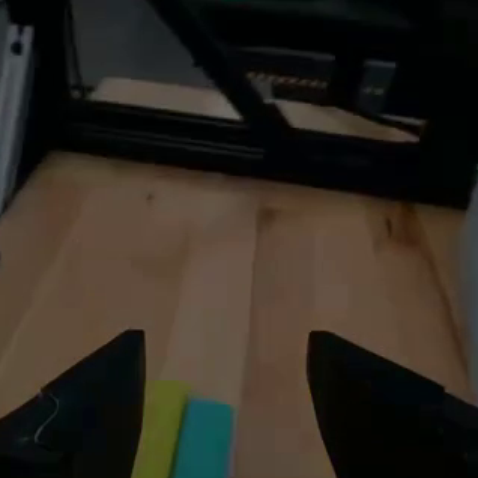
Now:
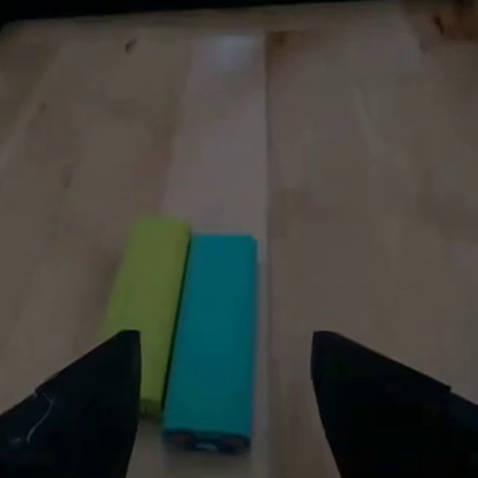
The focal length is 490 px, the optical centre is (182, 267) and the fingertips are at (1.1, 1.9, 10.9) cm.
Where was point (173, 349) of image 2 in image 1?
out of view
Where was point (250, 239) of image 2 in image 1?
[228, 408]
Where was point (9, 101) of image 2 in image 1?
[50, 232]
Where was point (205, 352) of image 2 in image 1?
out of view
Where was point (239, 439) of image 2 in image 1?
out of view
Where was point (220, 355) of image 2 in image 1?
out of view
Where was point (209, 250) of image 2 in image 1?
[199, 414]
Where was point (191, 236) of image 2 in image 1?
[187, 400]
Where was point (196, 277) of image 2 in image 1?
[188, 437]
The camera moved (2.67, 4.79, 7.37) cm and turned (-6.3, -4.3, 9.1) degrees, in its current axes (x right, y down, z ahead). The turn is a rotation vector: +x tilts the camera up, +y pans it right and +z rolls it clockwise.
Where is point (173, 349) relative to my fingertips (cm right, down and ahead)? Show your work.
Same point in image 1: out of view, so can't triangulate
Estimated depth ~ 15.1 cm
Right of the camera = (x - centre x) * depth / focal length = (173 - 182) * 15.1 / 490 = -0.3 cm
Down from the camera = (y - centre y) * depth / focal length = (349 - 267) * 15.1 / 490 = 2.5 cm
From the fingertips = (right, down, depth) - fingertips = (-0.3, 2.5, 15.1) - (1.1, 1.9, 10.9) = (-1.4, 0.6, 4.2) cm
Between the fingers? no
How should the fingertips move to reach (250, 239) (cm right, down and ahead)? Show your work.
Same point in image 1: (228, 408)
Lens distortion: small
With the camera's turn undone = (228, 408) rotated by (6.3, 4.3, -9.1) degrees = (281, 341)
Shift in y = 341 - 239 = 102 px
Pixels from centre = 341 - 267 = 74 px
Depth = (focal length * move down - pixels from centre * move ahead) / shift = (490 * 4.79 - 74 * 7.37) / 102 = (2347.1 - 545.38) / 102 = 1801.72 / 102 = 17.7 cm
Right of the camera = (x - centre x) * depth / focal length = (250 - 182) * 17.7 / 490 = 2.5 cm
Down from the camera = (y - centre y) * depth / focal length = (239 - 267) * 17.7 / 490 = -1.0 cm
From the fingertips = (right, down, depth) - fingertips = (2.5, -1.0, 17.7) - (1.1, 1.9, 10.9) = (1.4, -2.9, 6.8) cm
Between the fingers? no
